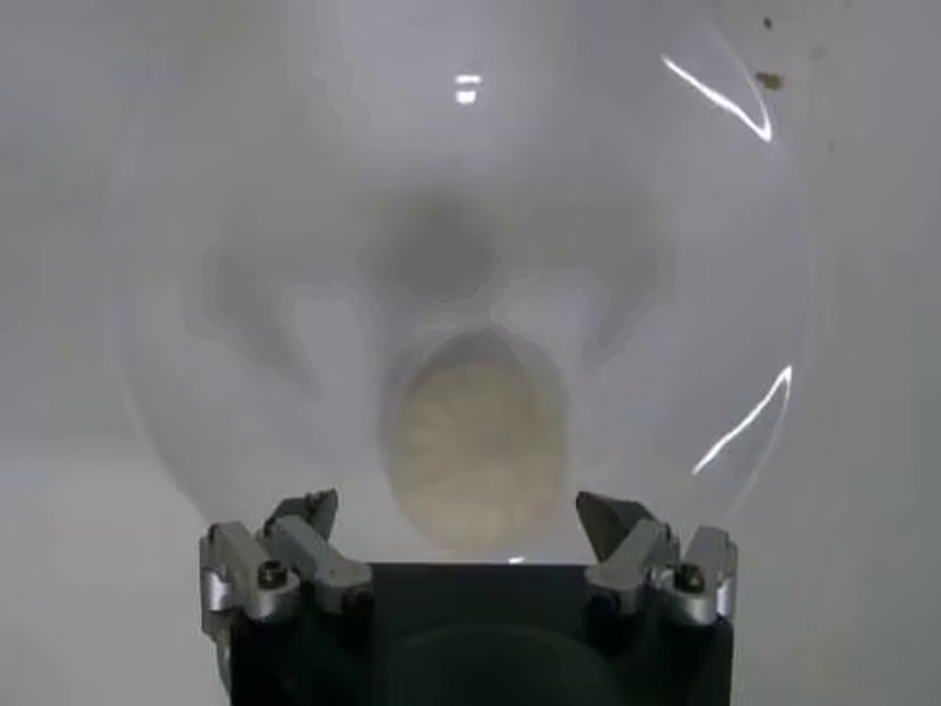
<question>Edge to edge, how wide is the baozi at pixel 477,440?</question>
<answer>For the baozi at pixel 477,440, the width is 8.4cm.</answer>
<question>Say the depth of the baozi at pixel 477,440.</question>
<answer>The baozi at pixel 477,440 is at a depth of 29.4cm.</answer>
